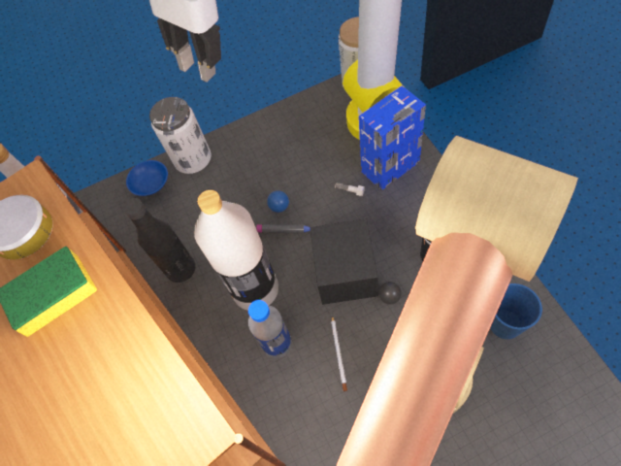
(1) What's the depth of pixel <613, 80> in this frame (m)? A rough figure will do.
Solution: 2.28m
(2) Depth estimate for the marker at <281, 228>, please. Measure in m. A rough figure will do.
Solution: 1.04m
(3) need distance the ball at <389, 292> to the marker at <281, 228>
Measure in m. A rough figure will do.
Solution: 0.25m
(4) What is the depth value of the pencil at <339, 355> (m)? A rough figure will do.
Solution: 0.92m
(5) how far pixel <607, 441> from the bottle at <160, 243>
Measure in m. A rough figure will do.
Solution: 0.76m
(6) what depth is the bottle at <160, 243> at
Measure in m. A rough figure will do.
Solution: 0.90m
(7) Give an estimate of the distance between the pencil at <339, 355> and pixel <613, 80>. Measure in m. A rough figure will do.
Solution: 2.03m
